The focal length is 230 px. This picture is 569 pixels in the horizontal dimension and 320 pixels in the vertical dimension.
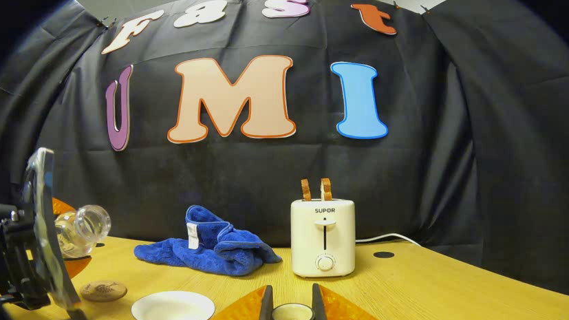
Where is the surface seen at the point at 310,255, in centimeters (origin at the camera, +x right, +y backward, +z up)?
(5.0, -38.7, -20.7)

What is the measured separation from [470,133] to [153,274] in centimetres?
103.4

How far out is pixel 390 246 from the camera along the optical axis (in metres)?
0.58

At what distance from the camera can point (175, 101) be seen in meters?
0.65

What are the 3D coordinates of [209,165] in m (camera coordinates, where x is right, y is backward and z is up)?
(-0.225, -0.642, -0.014)

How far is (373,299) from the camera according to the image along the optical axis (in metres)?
0.27

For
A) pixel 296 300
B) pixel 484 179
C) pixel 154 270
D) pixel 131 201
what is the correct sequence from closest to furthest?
pixel 296 300, pixel 154 270, pixel 484 179, pixel 131 201

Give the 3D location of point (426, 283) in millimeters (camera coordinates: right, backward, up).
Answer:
(264, -287, -247)

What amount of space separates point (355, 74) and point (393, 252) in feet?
2.14

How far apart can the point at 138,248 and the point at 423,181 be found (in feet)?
2.91

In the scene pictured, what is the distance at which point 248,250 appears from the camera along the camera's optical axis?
1.403 feet

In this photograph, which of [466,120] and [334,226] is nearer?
[334,226]

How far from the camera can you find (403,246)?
22.40 inches

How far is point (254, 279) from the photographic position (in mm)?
388

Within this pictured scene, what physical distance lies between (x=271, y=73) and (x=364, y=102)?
1.040 feet

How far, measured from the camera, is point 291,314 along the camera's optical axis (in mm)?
100

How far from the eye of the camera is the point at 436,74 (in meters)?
0.65

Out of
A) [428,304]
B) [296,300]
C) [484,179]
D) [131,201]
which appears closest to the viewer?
[428,304]

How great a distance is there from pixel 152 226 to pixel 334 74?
839 mm

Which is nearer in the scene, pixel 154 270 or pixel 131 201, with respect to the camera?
pixel 154 270

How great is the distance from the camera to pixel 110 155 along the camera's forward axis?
2.016ft

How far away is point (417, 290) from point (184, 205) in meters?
0.67

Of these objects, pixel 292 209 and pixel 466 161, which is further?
pixel 466 161
